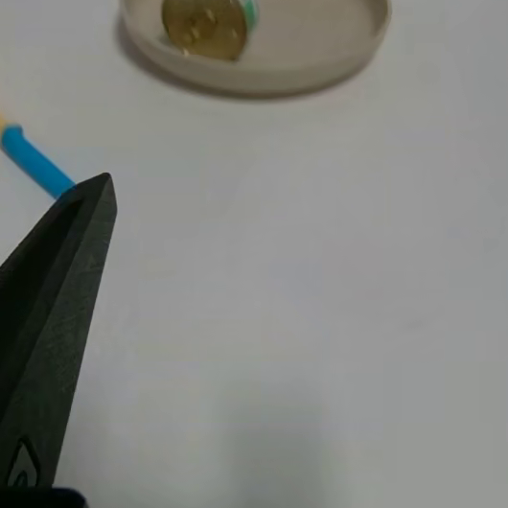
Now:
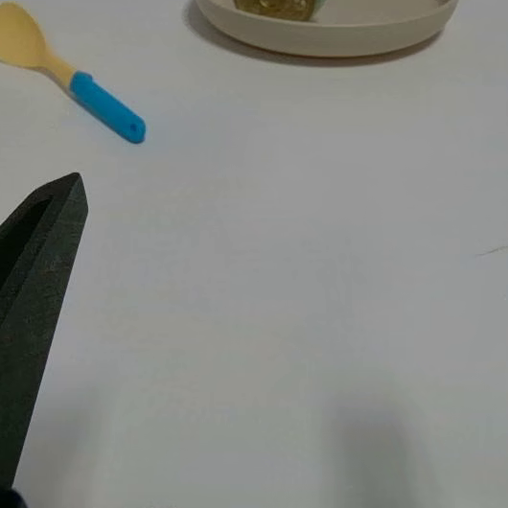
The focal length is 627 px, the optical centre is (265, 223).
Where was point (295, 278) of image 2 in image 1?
[231, 367]
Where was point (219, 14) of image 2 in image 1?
[149, 48]
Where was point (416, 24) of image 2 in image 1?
[349, 60]
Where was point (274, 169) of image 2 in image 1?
[210, 235]
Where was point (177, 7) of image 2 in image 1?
[105, 22]
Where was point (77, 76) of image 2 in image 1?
[7, 131]
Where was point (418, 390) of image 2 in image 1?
[342, 486]
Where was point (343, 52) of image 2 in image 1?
[276, 87]
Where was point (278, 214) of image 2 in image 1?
[214, 291]
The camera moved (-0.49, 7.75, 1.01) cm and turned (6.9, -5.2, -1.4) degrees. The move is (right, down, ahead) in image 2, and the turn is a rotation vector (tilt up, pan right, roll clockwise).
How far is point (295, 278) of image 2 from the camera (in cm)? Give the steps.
In image 1: (231, 367)
Lens distortion: small
Without the rotation = (231, 367) rotated by (-6.9, 5.2, 1.4) degrees = (283, 449)
Parallax in y = 449 - 278 = 171 px
Pixels from centre = 449 - 223 = 226 px
Depth = (focal length · move down - pixels from centre · move ahead) / parallax = (627 · 7.75 - 226 · 1.01) / 171 = (4859.25 - 228.26) / 171 = 4630.99 / 171 = 27.1 cm
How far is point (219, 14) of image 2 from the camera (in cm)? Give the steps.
In image 1: (149, 48)
Lens distortion: small
Without the rotation = (149, 48) rotated by (-6.9, 5.2, 1.4) degrees = (213, 127)
Parallax in y = 127 - 14 = 113 px
Pixels from centre = 127 - 223 = -96 px
Depth = (focal length · move down - pixels from centre · move ahead) / parallax = (627 · 7.75 - (-96) · 1.01) / 113 = (4859.25 - (-96.96)) / 113 = 4956.21 / 113 = 43.9 cm
